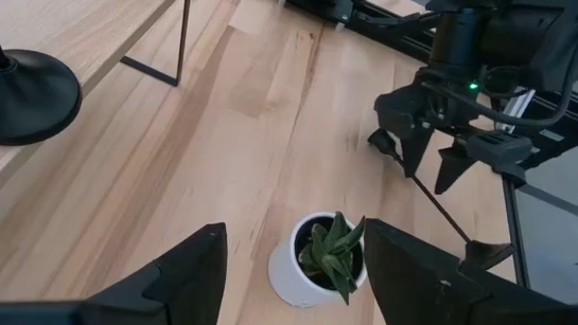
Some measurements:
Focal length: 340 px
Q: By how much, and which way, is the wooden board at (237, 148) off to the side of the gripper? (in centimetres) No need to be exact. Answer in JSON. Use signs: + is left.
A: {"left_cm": 5}
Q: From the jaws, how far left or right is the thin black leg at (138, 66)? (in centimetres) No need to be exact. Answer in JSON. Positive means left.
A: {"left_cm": 17}
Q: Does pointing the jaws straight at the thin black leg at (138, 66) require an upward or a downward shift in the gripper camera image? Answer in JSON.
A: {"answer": "up"}
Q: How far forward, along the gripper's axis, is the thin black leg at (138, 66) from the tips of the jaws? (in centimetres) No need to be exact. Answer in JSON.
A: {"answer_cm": 35}
